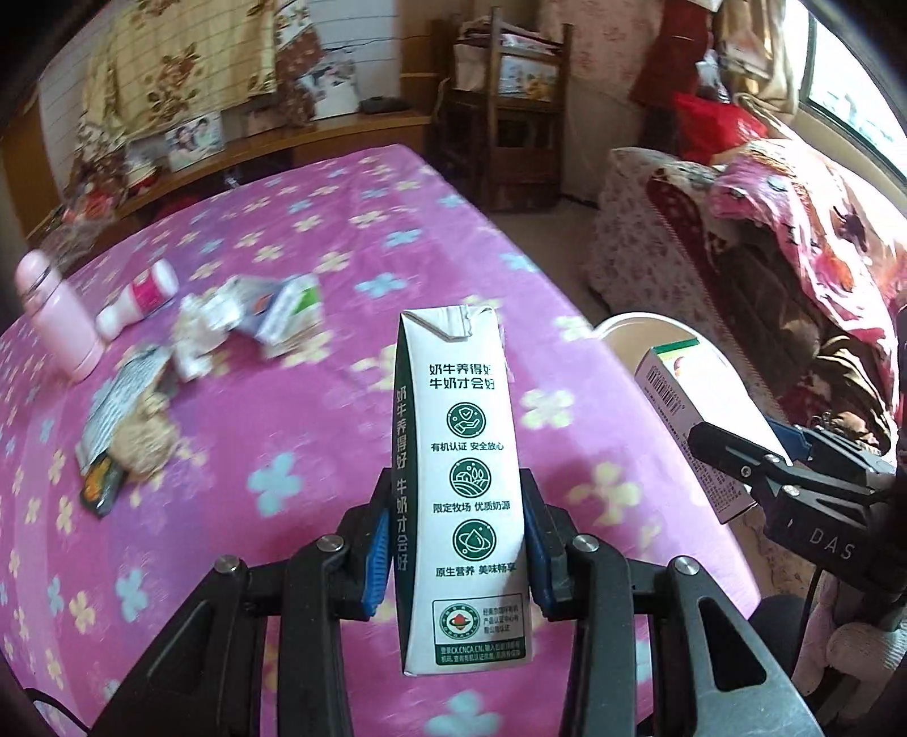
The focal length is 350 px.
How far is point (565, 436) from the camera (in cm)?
22.3
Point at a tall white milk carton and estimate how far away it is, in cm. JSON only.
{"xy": [458, 546], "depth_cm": 8.4}
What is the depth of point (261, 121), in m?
0.98
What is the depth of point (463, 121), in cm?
114.8
